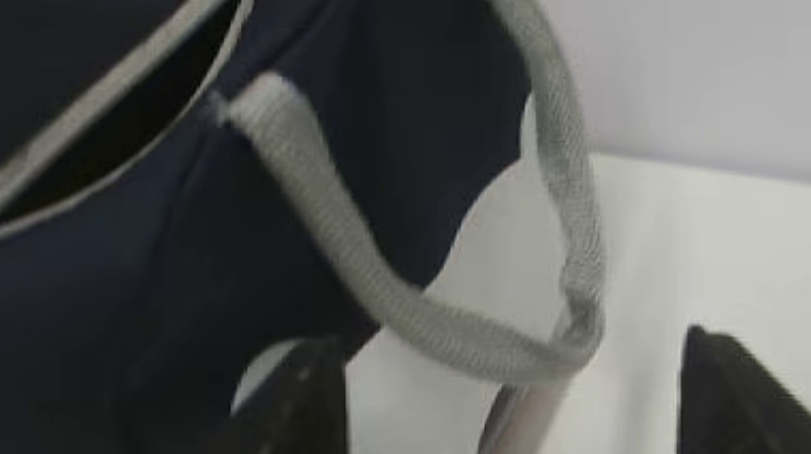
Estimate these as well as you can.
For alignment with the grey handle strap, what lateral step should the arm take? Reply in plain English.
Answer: Lining my fingers up with the grey handle strap takes a sideways move of 48 millimetres left.
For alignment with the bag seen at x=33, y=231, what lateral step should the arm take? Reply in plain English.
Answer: Lining my fingers up with the bag seen at x=33, y=231 takes a sideways move of 96 millimetres left.
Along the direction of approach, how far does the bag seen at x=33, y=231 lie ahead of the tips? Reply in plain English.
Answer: The approach depth from the fingertips to the bag seen at x=33, y=231 is about 97 millimetres.
